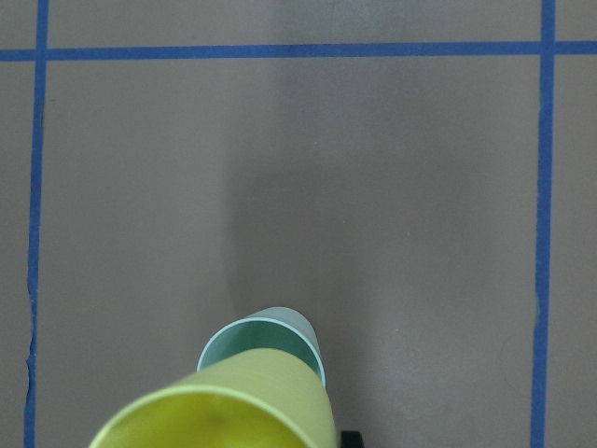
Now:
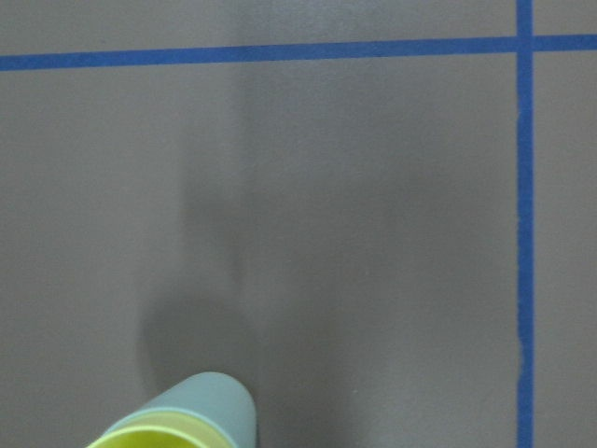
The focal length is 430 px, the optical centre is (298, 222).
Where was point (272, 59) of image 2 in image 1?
[334, 58]
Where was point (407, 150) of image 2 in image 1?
[445, 135]
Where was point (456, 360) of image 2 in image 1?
[482, 310]
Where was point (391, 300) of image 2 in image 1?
[428, 258]
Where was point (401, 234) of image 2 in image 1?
[438, 204]
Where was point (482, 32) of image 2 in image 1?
[511, 36]
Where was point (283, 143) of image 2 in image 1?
[341, 127]
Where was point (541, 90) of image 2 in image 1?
[561, 85]
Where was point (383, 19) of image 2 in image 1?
[428, 25]
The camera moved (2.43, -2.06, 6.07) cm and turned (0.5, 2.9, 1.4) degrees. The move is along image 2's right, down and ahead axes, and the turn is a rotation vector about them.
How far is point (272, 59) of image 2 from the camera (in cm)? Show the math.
Same point in image 1: (334, 58)
Lens distortion: small
Without the rotation = (334, 58) rotated by (-0.5, -2.9, -1.4) degrees = (308, 62)
Parallax in x = 308 - 272 = 36 px
Pixels from centre = 308 - 298 = 10 px
Depth = (focal length * move right - pixels from centre * move ahead) / parallax = (430 * 2.43 - 10 * 6.07) / 36 = (1044.9 - 60.7) / 36 = 984.2 / 36 = 27.3 cm
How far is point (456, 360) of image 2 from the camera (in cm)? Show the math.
Same point in image 1: (482, 310)
Lens distortion: small
Without the rotation = (482, 310) rotated by (-0.5, -2.9, -1.4) degrees = (459, 308)
Parallax in y = 308 - 360 = -52 px
Pixels from centre = 308 - 222 = 86 px
Depth = (focal length * move down - pixels from centre * move ahead) / parallax = (430 * (-2.06) - 86 * 6.07) / (-52) = (-885.8 - 522.02) / (-52) = -1407.82 / (-52) = 27.1 cm
